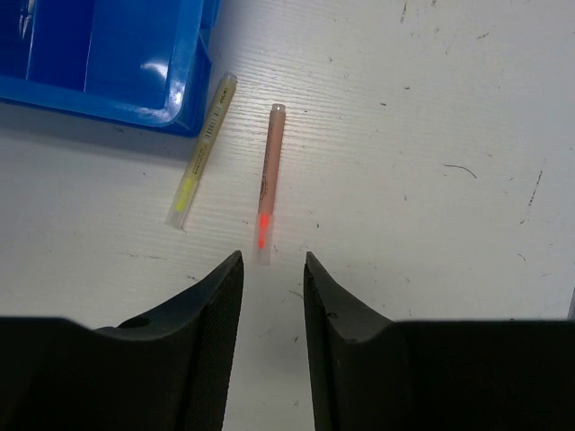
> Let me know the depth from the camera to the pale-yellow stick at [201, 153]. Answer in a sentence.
The distance from the camera to the pale-yellow stick at [201, 153] is 25.5 centimetres.
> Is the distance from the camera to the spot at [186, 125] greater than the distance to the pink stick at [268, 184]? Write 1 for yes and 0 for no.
0
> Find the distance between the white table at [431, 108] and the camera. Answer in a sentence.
The z-distance from the camera to the white table at [431, 108] is 26.8 centimetres.
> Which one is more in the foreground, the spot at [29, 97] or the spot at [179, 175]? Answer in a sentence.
Weighing the spot at [29, 97] against the spot at [179, 175] for camera distance, the nearer is the spot at [29, 97].
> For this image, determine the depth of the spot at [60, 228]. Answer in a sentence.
The range from the camera to the spot at [60, 228] is 26.1 centimetres.
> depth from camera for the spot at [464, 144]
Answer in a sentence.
Along the camera's viewing axis, the spot at [464, 144] is 27.3 centimetres out.
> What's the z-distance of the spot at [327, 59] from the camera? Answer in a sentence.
The scene depth at the spot at [327, 59] is 26.0 centimetres.
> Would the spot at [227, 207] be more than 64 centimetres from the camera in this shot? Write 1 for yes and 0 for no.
0
